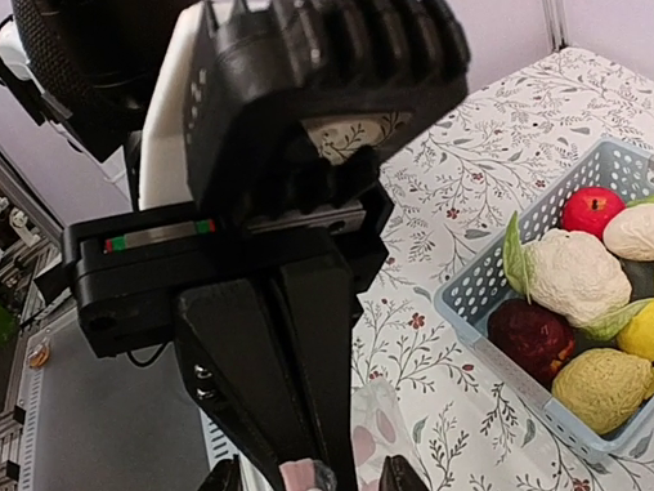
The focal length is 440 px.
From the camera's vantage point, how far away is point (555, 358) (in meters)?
0.33

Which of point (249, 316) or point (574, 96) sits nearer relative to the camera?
point (249, 316)

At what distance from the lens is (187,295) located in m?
0.10

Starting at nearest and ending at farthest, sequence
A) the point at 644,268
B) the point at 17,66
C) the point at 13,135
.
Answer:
the point at 17,66 < the point at 644,268 < the point at 13,135

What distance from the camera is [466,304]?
412 mm

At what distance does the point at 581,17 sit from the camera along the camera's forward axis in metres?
0.67

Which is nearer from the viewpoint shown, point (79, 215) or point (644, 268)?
point (644, 268)

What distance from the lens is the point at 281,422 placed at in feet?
0.33

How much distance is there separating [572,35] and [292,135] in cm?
92.3

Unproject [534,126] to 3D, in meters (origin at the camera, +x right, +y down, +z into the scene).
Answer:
(0.319, -0.180, 0.605)

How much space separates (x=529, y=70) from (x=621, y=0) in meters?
0.22

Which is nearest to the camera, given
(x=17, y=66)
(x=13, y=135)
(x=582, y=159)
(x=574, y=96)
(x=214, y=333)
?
(x=214, y=333)

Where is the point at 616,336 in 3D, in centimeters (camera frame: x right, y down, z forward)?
(25.0, 7.7, 31.8)

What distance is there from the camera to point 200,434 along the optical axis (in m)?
0.47

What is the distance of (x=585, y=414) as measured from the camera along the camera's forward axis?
282 mm

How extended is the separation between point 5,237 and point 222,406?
1287mm

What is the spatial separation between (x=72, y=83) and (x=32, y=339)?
33.29 inches

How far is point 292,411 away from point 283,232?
0.05 metres

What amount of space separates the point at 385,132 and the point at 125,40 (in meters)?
0.10

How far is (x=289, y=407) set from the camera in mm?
101

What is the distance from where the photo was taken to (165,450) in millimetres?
468

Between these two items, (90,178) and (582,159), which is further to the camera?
(90,178)

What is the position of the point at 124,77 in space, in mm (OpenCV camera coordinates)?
(-68, -57, 131)
